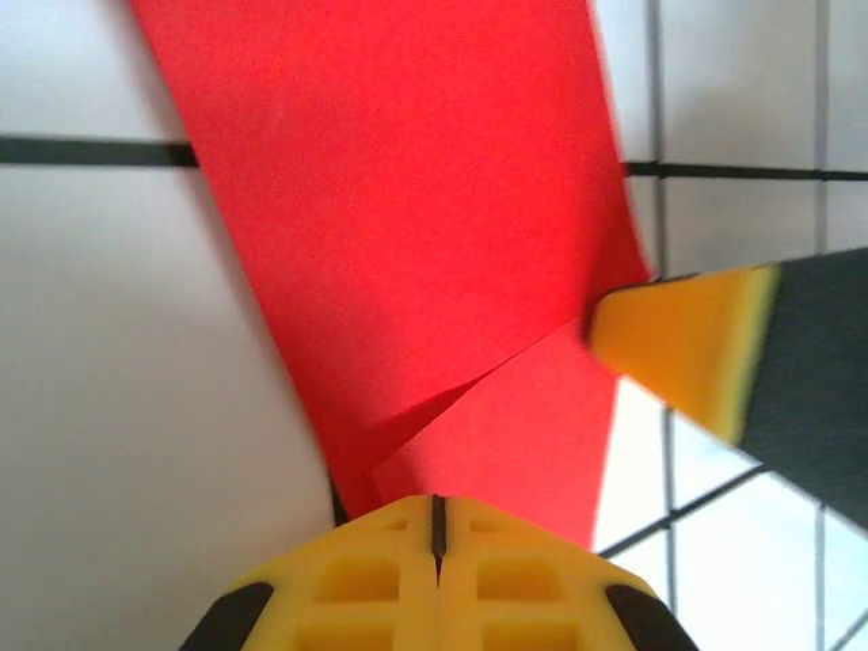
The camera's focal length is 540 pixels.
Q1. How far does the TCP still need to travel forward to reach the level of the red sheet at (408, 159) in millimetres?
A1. The red sheet at (408, 159): 37 millimetres.

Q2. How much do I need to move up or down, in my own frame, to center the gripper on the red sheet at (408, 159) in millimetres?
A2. That's 56 millimetres up, gripper frame.

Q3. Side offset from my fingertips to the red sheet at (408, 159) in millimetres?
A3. From here, 6 millimetres to the left.

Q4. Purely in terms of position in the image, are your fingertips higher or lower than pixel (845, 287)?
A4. The fingertips are lower in the image.

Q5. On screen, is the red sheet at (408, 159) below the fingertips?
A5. No.

